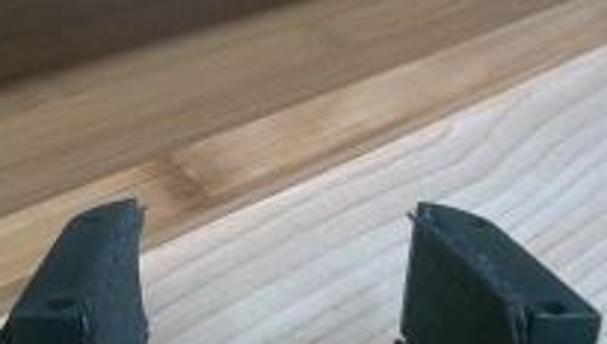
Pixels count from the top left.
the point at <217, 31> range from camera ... 23 cm
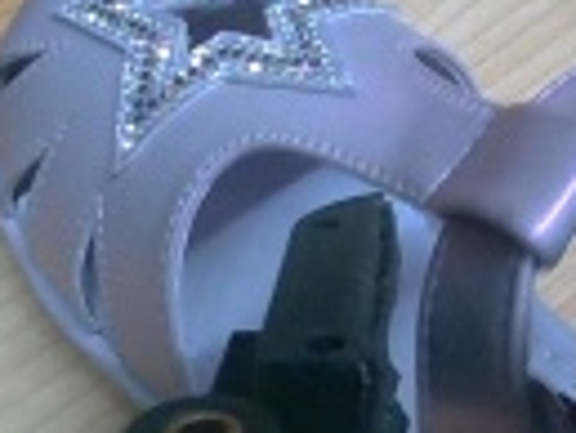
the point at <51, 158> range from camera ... 14 cm
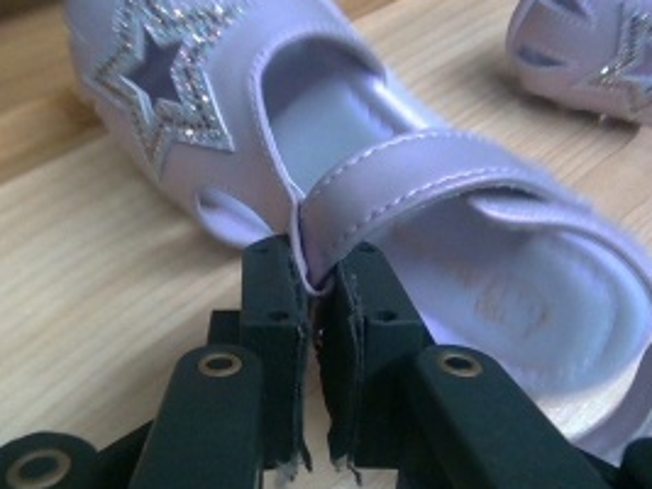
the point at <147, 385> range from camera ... 14 cm
